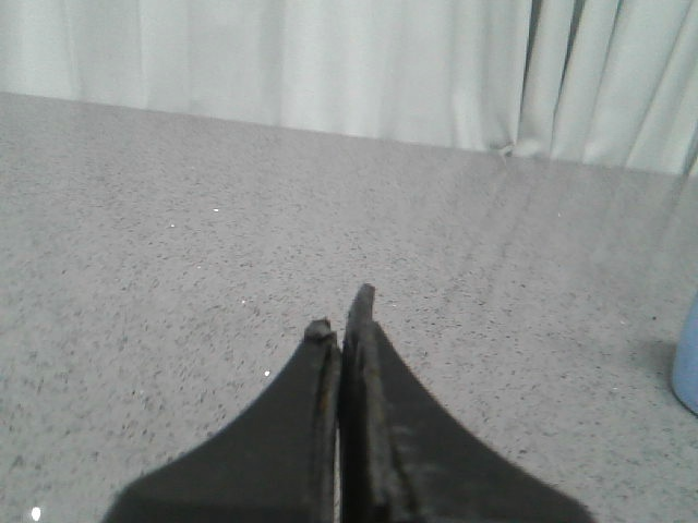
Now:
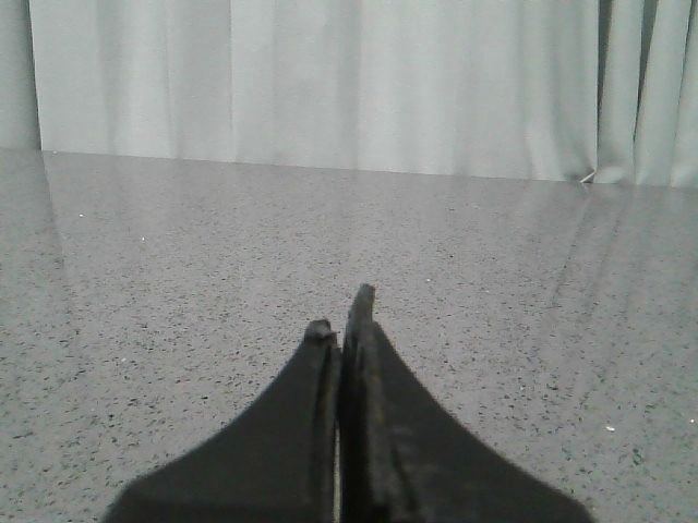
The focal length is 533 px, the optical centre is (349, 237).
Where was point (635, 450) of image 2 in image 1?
hidden
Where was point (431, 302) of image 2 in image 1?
[337, 317]
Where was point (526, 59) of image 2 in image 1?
[458, 24]
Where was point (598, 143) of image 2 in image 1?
[520, 116]
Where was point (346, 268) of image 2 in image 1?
[256, 270]
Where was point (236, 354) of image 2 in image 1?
[130, 393]
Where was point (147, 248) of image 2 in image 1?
[39, 239]
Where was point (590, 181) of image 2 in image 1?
[510, 153]
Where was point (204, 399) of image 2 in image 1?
[93, 455]
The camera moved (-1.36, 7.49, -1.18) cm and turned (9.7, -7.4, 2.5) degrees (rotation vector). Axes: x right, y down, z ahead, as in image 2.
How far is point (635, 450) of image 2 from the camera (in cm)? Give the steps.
In image 1: hidden, so can't triangulate
Depth ≈ 24.4 cm
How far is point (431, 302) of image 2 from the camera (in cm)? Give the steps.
In image 1: (337, 317)
Lens distortion: small
With the camera's turn undone = (337, 317) rotated by (-9.7, 7.4, -2.5) degrees = (413, 412)
Disparity in y = 412 - 302 = 110 px
Pixels from centre = 412 - 237 = 175 px
Depth = (focal length * move down - pixels from centre * move ahead) / disparity = (533 * 7.49 - 175 * (-1.18)) / 110 = (3992.17 - (-206.5)) / 110 = 4198.67 / 110 = 38.2 cm
